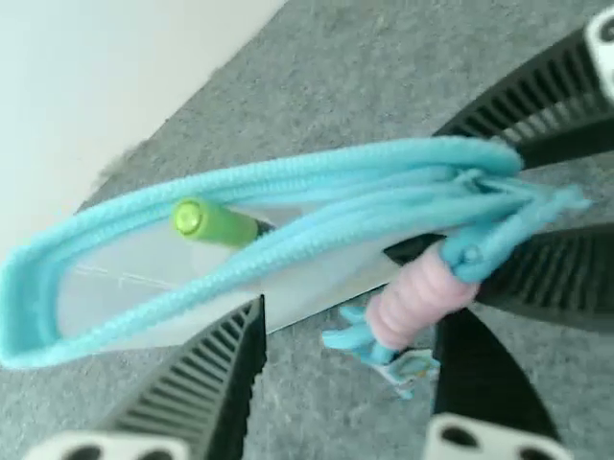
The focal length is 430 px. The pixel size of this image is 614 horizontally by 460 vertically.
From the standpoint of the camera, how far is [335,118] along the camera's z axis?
0.369 m

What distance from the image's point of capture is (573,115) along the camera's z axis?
0.091m

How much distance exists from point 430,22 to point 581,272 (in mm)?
349

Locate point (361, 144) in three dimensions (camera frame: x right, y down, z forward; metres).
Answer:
(0.044, -0.069, 0.343)

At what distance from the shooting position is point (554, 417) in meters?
0.215

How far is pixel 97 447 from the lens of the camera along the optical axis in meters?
0.069

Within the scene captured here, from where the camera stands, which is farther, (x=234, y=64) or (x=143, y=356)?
(x=234, y=64)

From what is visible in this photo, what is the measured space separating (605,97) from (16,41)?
422 millimetres

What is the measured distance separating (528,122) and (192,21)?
0.419m

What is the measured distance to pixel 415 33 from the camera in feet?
1.231

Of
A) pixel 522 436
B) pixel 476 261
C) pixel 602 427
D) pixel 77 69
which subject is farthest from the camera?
pixel 77 69

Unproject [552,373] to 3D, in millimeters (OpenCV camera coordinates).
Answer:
(127, 73, 224)

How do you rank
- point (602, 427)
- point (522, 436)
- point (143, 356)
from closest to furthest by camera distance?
point (522, 436), point (602, 427), point (143, 356)

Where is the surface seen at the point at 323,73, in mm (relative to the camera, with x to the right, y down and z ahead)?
(17, -146, 400)

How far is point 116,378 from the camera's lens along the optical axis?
1.105ft

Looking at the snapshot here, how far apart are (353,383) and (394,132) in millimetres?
189

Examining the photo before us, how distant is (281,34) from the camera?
1.491 ft

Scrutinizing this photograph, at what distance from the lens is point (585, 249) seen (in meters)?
0.086

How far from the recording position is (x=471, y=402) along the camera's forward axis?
0.082 meters

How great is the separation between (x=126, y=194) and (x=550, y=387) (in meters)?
0.395

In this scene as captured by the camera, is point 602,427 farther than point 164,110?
No

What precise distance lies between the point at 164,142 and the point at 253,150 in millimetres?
120

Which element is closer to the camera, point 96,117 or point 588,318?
point 588,318
